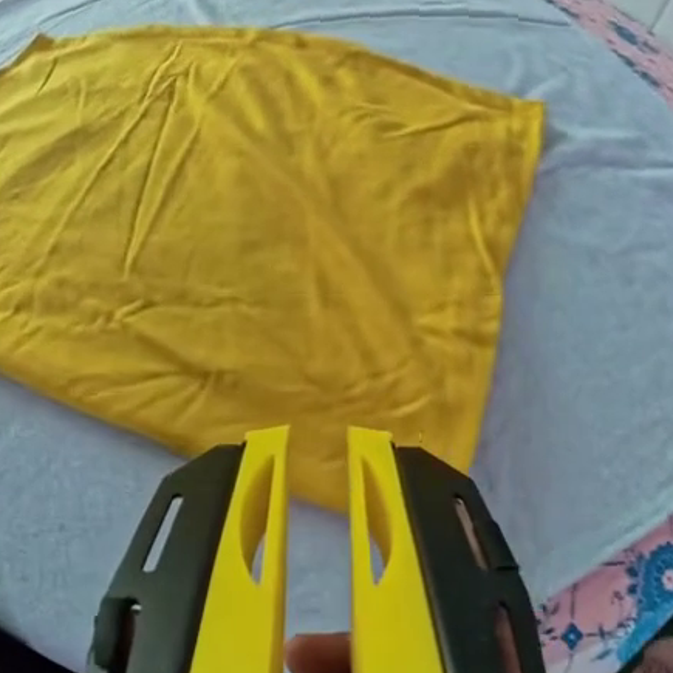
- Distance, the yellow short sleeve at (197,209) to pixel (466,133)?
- 231 millimeters
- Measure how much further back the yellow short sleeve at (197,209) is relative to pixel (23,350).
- 58 millimeters
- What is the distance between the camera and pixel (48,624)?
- 177 millimeters
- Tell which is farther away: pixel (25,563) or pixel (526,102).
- pixel (526,102)
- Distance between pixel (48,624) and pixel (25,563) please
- 40 millimeters
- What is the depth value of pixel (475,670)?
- 51 millimeters
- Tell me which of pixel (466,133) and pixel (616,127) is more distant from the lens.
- pixel (616,127)
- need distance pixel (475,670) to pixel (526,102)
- 493 millimeters
